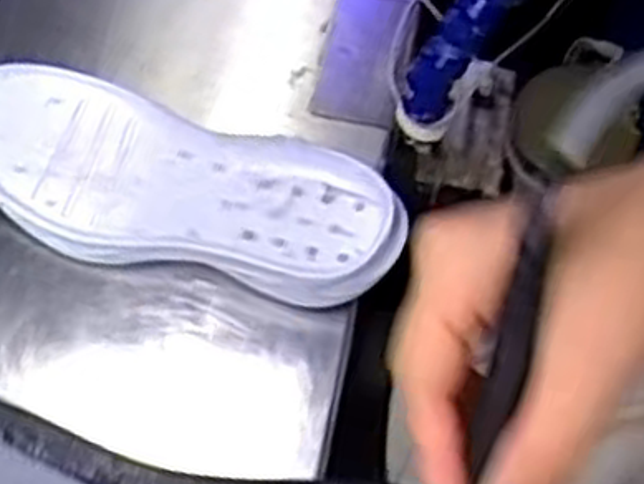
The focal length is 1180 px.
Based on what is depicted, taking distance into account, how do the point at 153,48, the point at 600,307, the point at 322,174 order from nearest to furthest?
the point at 600,307
the point at 322,174
the point at 153,48

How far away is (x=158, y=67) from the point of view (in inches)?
25.94

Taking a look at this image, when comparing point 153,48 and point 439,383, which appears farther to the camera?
point 153,48

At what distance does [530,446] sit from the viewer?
316 mm

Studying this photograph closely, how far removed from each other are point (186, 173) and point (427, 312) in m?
0.317

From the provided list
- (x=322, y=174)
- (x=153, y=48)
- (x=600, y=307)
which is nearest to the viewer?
(x=600, y=307)

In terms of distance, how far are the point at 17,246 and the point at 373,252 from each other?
18.2 centimetres

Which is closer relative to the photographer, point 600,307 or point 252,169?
point 600,307

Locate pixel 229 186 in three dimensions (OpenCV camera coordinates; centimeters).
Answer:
(-4.7, -2.9, 60.7)

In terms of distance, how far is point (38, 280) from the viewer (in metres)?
0.613

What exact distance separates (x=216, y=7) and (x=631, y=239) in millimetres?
414

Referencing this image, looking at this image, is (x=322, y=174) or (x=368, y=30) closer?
(x=322, y=174)

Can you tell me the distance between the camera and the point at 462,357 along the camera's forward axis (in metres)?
0.318

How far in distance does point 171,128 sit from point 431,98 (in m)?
0.138

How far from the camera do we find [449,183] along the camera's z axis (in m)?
0.687

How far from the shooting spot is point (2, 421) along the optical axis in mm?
393

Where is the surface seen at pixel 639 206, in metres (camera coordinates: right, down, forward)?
(0.088, -0.010, 0.325)

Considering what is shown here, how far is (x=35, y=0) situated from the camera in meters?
0.662

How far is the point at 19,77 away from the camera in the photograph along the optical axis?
2.039 ft

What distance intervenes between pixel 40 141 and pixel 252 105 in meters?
0.117

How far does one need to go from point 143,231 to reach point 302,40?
15.0cm

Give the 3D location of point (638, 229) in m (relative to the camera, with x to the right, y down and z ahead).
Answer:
(0.086, -0.003, 0.320)

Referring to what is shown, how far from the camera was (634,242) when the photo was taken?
318 millimetres
